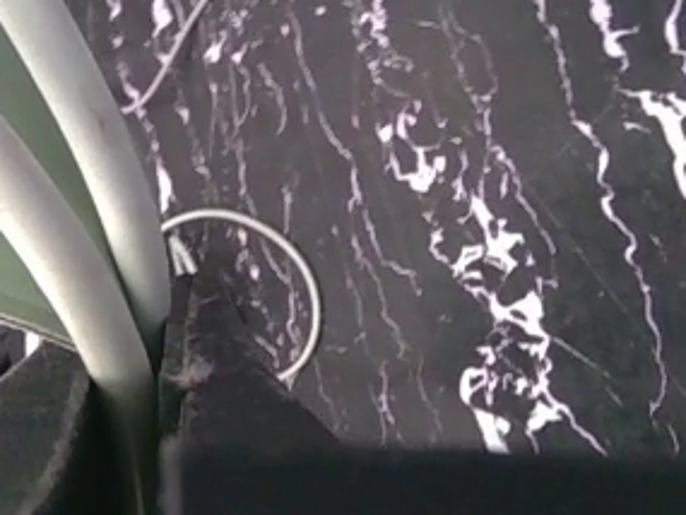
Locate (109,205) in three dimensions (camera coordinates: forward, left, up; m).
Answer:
(0.108, 0.025, 0.005)

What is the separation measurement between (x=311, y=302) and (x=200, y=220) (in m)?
0.093

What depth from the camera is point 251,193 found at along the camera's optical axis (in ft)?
1.996

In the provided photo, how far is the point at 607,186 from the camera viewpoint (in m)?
0.478

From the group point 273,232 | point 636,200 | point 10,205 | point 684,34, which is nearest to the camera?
point 10,205

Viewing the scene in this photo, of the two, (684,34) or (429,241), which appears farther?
(429,241)

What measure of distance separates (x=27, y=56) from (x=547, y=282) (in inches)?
16.85

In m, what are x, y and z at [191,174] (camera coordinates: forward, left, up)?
(0.636, 0.095, 0.051)

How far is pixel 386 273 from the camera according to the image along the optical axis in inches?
22.22

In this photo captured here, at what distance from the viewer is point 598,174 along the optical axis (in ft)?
1.574

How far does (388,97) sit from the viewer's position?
53.6 cm

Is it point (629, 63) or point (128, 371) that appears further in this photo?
point (629, 63)

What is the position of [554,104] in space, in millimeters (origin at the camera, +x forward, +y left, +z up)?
(484, -94, 70)

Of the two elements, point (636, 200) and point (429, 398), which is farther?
point (429, 398)

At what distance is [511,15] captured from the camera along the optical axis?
0.485 metres

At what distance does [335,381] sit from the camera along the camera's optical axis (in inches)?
23.76

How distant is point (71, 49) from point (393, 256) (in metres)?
0.460

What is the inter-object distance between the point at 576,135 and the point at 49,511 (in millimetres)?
440

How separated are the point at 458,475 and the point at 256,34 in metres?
0.560

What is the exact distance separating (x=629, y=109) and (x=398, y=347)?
0.593 ft

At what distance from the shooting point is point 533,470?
1.43 inches

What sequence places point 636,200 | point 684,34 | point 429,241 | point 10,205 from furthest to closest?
point 429,241 → point 636,200 → point 684,34 → point 10,205

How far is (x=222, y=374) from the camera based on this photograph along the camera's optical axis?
0.100 metres
